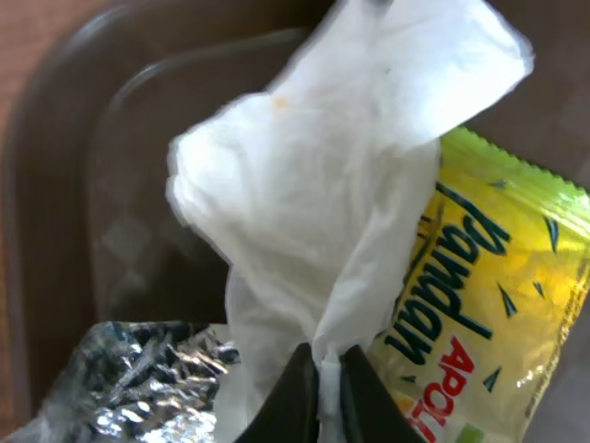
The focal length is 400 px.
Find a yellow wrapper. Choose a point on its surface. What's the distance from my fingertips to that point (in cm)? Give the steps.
Where the fingertips would meet: pixel (324, 363), depth ≈ 9.5 cm
Yellow wrapper: pixel (515, 233), depth ≈ 9.4 cm
Forward = object depth - fingertip depth = 9.4 - 9.5 = -0.1 cm
Right of the fingertips ≈ 4.5 cm
Down from the fingertips ≈ -3.1 cm
Distance = √(forward² + right² + down²) = √((-0.1)² + 4.5² + (-3.1)²) = 5.5 cm
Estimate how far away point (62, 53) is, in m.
0.127
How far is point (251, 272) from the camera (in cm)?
10.0
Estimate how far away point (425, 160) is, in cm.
10.0
